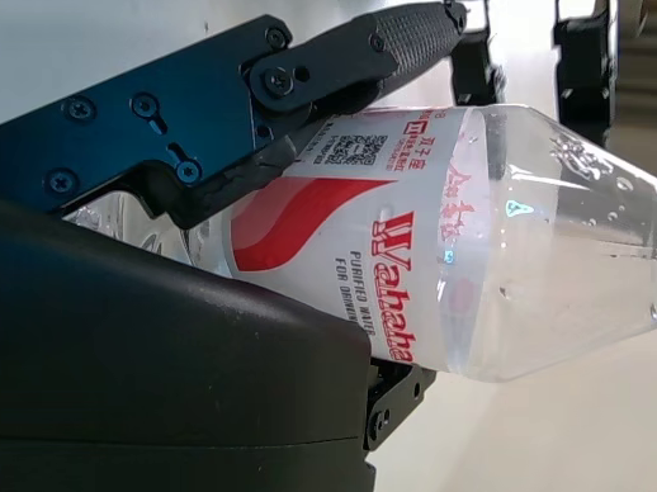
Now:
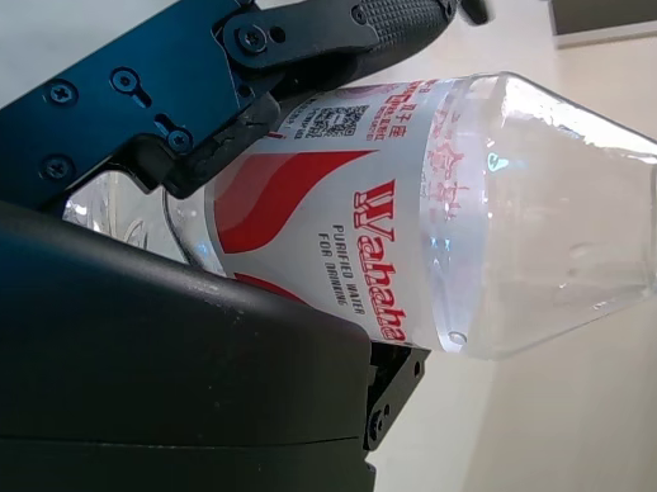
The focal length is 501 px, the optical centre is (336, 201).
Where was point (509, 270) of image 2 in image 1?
moved
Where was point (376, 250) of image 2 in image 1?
moved
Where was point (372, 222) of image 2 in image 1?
moved
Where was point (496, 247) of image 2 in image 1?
moved
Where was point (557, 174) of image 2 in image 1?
moved
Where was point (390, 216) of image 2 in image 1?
moved
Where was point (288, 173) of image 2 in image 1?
moved
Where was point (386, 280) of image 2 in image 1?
moved
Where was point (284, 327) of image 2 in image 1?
on the gripper
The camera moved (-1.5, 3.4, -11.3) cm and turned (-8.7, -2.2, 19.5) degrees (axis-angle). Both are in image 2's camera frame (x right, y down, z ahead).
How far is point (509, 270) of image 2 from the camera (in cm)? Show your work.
In image 1: it moved, so can't triangulate
Depth ≈ 8.2 cm
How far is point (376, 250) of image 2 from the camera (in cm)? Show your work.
In image 1: it moved, so can't triangulate
Depth ≈ 8.9 cm
